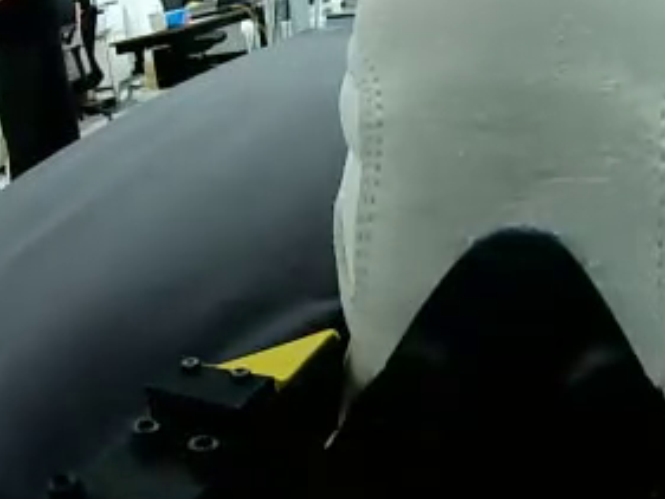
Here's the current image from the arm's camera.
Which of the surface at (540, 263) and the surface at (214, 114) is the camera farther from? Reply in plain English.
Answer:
Measured from the camera, the farther of the surface at (540, 263) and the surface at (214, 114) is the surface at (214, 114).
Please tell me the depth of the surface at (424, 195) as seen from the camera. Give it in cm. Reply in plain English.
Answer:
Along the camera's viewing axis, the surface at (424, 195) is 7.6 centimeters out.
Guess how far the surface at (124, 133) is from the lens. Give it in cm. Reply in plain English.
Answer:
The estimated depth of the surface at (124, 133) from the camera is 42.5 centimeters.
